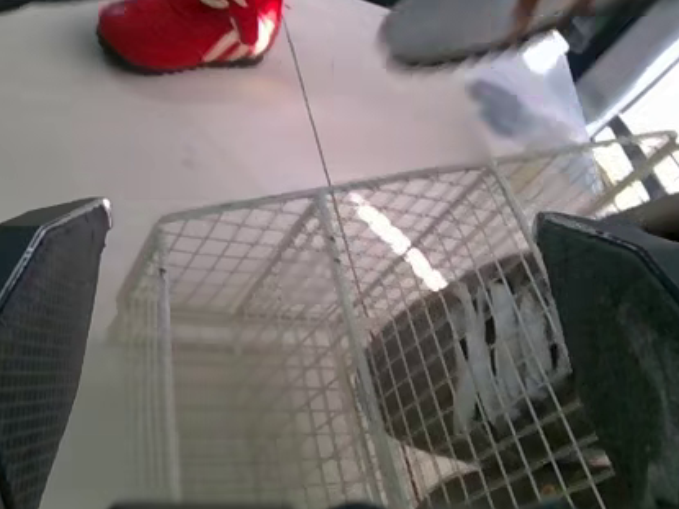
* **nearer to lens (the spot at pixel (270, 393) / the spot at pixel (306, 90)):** the spot at pixel (270, 393)
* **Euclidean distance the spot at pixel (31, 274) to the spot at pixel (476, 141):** 0.634 metres
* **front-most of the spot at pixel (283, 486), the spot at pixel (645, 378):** the spot at pixel (645, 378)
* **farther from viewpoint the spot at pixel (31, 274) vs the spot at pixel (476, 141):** the spot at pixel (476, 141)
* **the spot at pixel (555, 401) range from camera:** 0.256 metres
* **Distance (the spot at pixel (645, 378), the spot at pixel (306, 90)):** 0.520 metres
